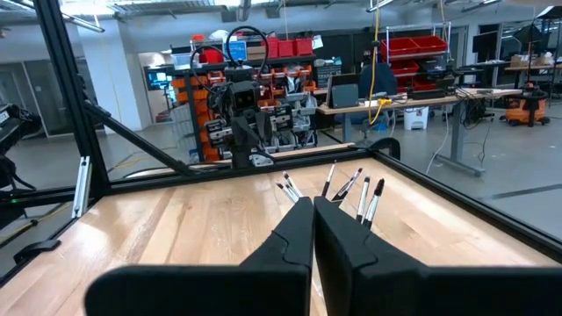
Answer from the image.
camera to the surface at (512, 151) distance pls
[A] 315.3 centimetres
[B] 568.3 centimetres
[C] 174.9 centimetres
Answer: A
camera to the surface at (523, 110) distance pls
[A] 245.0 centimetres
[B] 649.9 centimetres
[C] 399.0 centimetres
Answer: C
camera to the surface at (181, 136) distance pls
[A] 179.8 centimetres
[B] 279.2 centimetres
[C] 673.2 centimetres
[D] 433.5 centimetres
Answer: B
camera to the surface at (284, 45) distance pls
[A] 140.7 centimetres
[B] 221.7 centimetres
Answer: B
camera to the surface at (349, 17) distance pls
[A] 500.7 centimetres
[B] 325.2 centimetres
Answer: A
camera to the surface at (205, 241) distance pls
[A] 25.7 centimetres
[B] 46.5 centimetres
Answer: B
